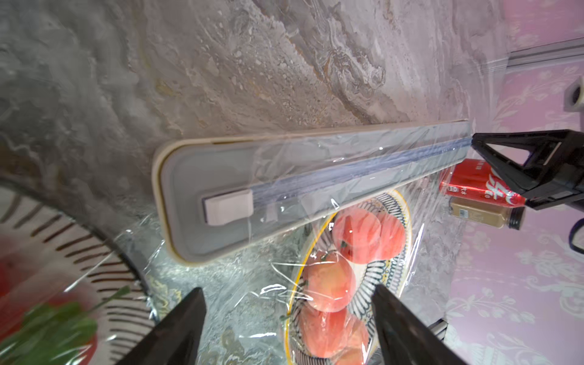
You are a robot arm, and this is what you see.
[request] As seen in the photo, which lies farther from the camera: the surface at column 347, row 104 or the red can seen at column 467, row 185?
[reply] The red can seen at column 467, row 185.
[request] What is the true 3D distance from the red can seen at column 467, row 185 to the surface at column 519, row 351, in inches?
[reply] About 19.6 in.
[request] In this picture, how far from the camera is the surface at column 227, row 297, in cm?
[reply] About 17.0 cm.
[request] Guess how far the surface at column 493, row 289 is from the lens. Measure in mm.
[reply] About 548 mm.
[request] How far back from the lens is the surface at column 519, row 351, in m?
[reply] About 0.500 m.
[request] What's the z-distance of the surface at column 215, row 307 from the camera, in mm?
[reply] About 165 mm.
